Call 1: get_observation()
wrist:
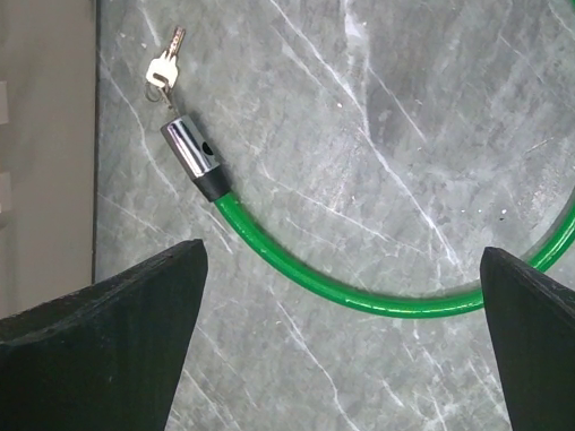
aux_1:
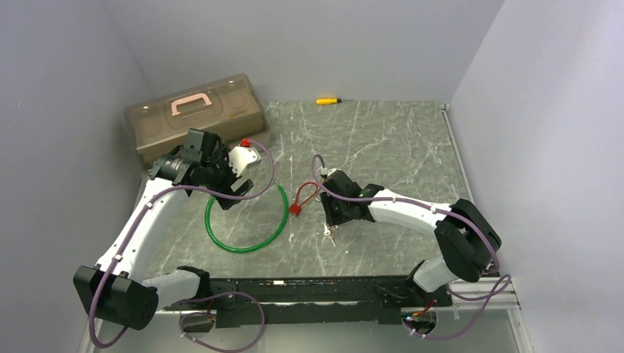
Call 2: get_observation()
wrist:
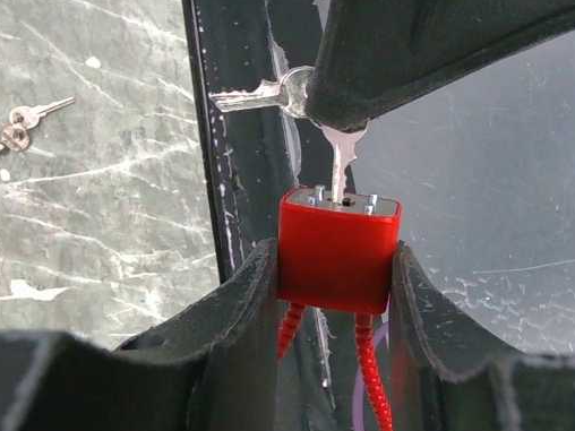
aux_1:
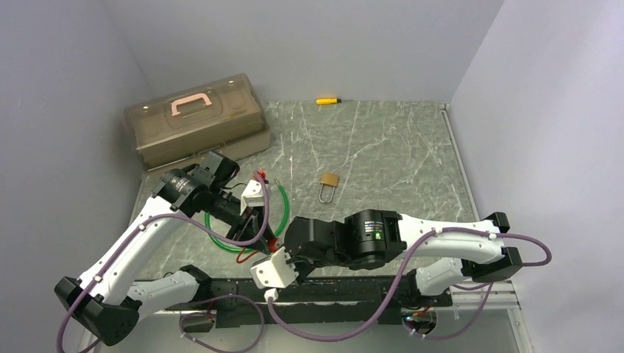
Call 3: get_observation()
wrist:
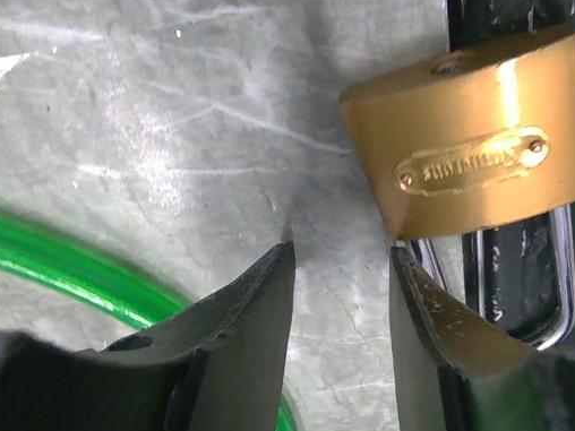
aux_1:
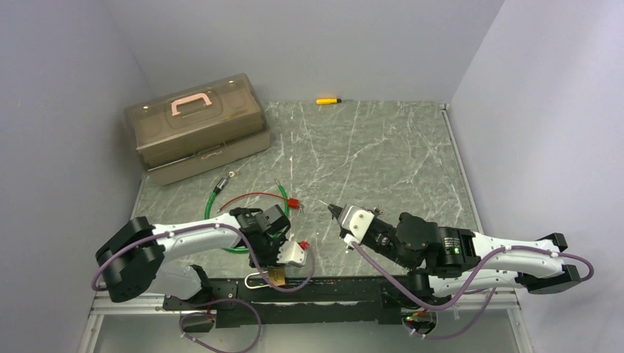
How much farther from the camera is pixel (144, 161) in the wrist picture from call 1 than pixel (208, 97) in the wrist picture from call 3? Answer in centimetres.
24

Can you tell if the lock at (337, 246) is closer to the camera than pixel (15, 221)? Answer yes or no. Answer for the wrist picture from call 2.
Yes.

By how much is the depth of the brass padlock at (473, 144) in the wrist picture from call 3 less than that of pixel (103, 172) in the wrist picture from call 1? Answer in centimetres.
27

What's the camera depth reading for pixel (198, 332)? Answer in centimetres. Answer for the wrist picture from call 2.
9

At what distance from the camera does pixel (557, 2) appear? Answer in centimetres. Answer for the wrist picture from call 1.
25

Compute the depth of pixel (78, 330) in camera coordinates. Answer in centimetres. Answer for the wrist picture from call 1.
9

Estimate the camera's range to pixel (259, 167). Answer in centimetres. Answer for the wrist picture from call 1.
34

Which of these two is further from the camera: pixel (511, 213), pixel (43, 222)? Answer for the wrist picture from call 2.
pixel (511, 213)

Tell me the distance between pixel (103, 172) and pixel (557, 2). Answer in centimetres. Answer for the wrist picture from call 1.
32

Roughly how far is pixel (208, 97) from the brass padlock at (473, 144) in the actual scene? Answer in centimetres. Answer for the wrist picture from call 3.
7

